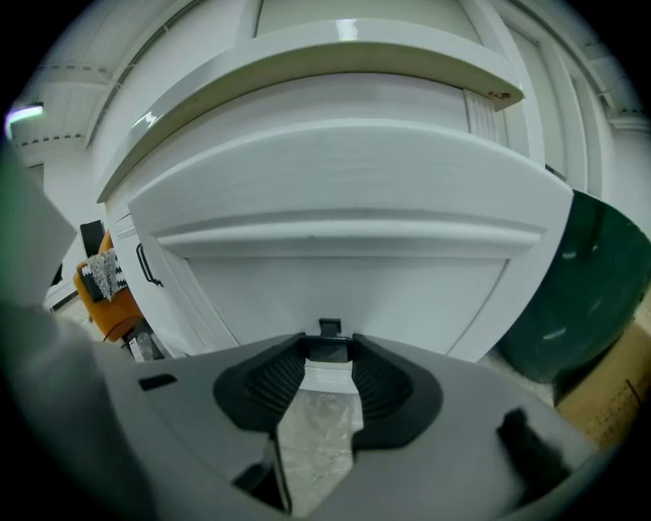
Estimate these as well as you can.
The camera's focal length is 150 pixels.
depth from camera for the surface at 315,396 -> 421 mm
